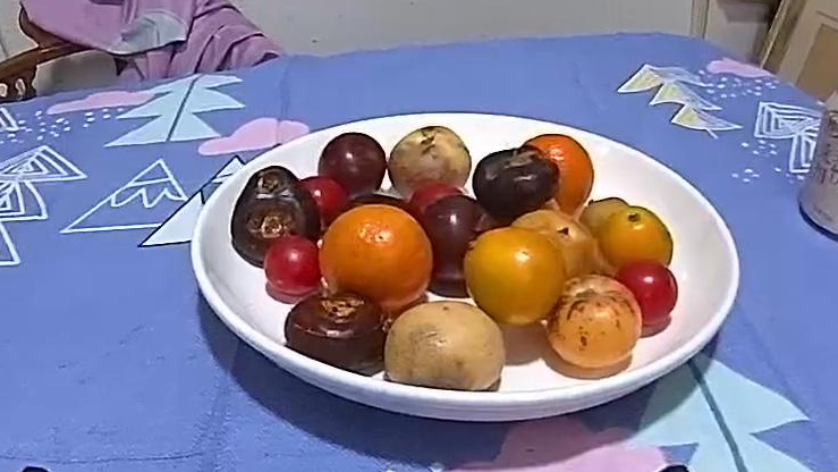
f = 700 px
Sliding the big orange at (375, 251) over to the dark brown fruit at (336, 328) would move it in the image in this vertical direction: down.
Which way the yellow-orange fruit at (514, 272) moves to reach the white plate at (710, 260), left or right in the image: right.
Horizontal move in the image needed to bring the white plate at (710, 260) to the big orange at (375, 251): left.
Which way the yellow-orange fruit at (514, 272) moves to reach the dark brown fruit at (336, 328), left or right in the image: left.
